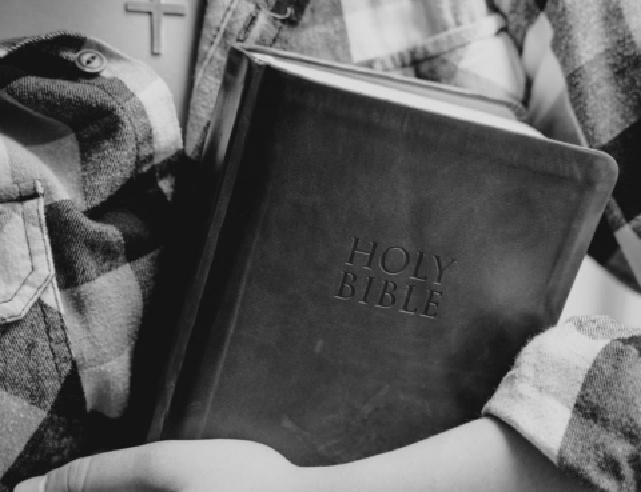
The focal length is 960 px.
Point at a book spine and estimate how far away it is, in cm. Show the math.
Pixel: (208, 216)
Opposite edges: (155, 440), (243, 54)
Size in the image = sqrt((243 - 155)^2 + (440 - 54)^2) = 396 px
Real size: about 16.5 cm
Distance = focal length * real size / size in the image = 960 * 16.5 / 396 = 40.0 cm
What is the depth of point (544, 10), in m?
0.489
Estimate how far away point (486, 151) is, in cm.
38.6
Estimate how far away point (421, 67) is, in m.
0.493
